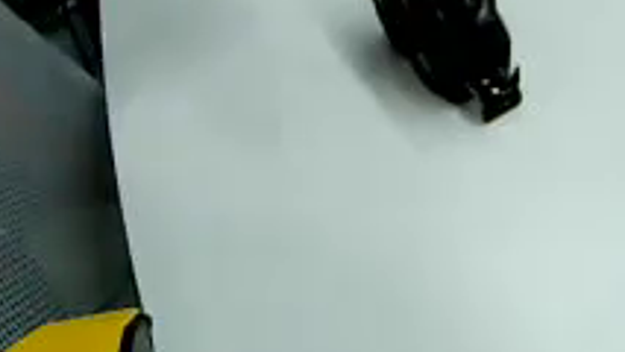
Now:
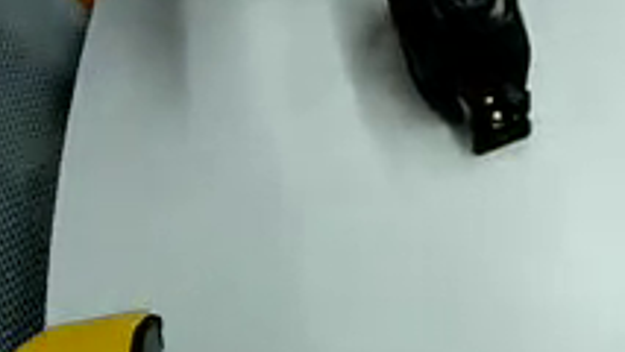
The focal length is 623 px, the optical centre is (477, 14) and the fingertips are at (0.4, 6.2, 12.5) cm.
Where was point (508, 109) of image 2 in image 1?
[503, 84]
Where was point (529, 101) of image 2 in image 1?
[518, 75]
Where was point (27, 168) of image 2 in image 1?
[88, 219]
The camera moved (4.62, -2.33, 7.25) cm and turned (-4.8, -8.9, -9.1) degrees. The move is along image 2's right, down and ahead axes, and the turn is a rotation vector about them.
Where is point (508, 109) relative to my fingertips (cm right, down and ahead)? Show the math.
Same point in image 1: (503, 84)
Lens distortion: small
Without the rotation = (503, 84) rotated by (4.8, 8.9, 9.1) degrees = (593, 43)
Shift in x = 593 − 508 = 85 px
Pixels from centre = 593 − 477 = 116 px
Depth = (focal length × move right − pixels from centre × move ahead) / shift = (623 × 4.62 − 116 × 7.25) / 85 = (2878.26 − 841) / 85 = 2037.26 / 85 = 24.0 cm
Right of the camera = (x − centre x) × depth / focal length = (508 − 477) × 24.0 / 623 = 1.2 cm
Down from the camera = (y − centre y) × depth / focal length = (109 − 14) × 24.0 / 623 = 3.7 cm
From the fingertips = (right, down, depth) − fingertips = (1.2, 3.7, 24.0) − (0.4, 6.2, 12.5) = (0.8, -2.5, 11.5) cm
Between the fingers? no
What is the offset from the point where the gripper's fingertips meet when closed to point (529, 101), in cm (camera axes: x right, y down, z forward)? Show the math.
Same point in image 1: (518, 75)
Lens distortion: small
Without the rotation = (518, 75) rotated by (4.8, 8.9, 9.1) degrees = (610, 37)
Shift in x = 610 − 529 = 81 px
Pixels from centre = 610 − 477 = 133 px
Depth = (focal length × move right − pixels from centre × move ahead) / shift = (623 × 4.62 − 133 × 7.25) / 81 = (2878.26 − 964.25) / 81 = 1914.01 / 81 = 23.6 cm
Right of the camera = (x − centre x) × depth / focal length = (529 − 477) × 23.6 / 623 = 2.0 cm
Down from the camera = (y − centre y) × depth / focal length = (101 − 14) × 23.6 / 623 = 3.3 cm
From the fingertips = (right, down, depth) − fingertips = (2.0, 3.3, 23.6) − (0.4, 6.2, 12.5) = (1.6, -2.9, 11.1) cm
Between the fingers? no
